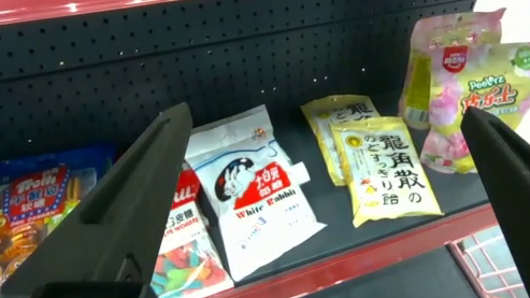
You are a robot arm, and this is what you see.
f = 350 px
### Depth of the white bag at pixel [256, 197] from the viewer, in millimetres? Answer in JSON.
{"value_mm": 492}

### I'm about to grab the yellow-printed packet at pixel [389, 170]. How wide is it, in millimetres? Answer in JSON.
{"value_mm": 126}

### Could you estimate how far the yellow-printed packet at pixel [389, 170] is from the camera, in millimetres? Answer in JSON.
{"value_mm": 544}

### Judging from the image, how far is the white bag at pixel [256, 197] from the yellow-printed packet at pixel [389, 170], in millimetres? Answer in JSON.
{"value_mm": 207}

